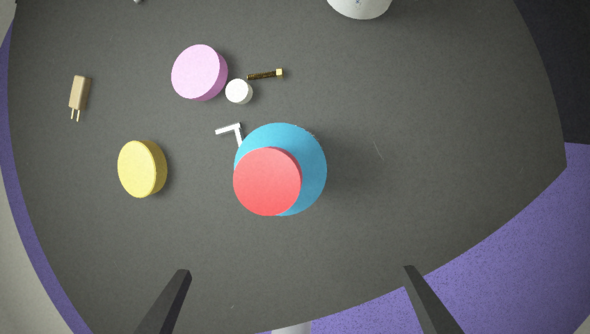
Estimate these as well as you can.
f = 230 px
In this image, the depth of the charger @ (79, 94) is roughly 21.0 cm.
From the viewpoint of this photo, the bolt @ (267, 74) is 19.5 cm away.
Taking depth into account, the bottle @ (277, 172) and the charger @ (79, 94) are 31.8 cm apart.
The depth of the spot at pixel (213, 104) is 21.1 cm.
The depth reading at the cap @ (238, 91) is 19.2 cm.
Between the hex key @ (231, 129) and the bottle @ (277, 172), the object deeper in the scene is the hex key.
